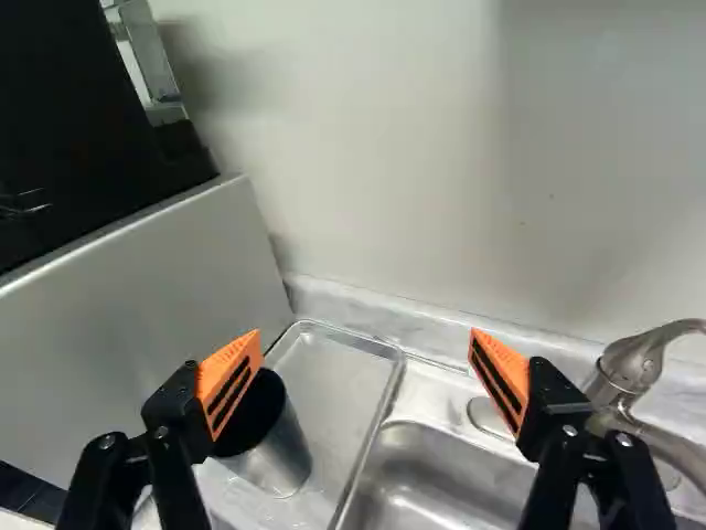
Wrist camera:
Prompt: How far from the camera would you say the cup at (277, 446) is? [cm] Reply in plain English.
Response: The cup at (277, 446) has a depth from the camera of 25.8 cm.

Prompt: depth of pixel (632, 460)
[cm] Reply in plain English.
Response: Pixel (632, 460) is at a depth of 9.0 cm.

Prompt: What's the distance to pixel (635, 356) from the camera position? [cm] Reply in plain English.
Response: Pixel (635, 356) sits 24.4 cm from the camera.

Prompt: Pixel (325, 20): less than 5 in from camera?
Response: No

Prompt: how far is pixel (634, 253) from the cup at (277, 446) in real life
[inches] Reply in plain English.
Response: A straight line from the cup at (277, 446) to pixel (634, 253) would be 17.4 in long.

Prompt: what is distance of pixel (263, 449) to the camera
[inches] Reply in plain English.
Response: In camera coordinates, pixel (263, 449) has a depth of 9.5 in.

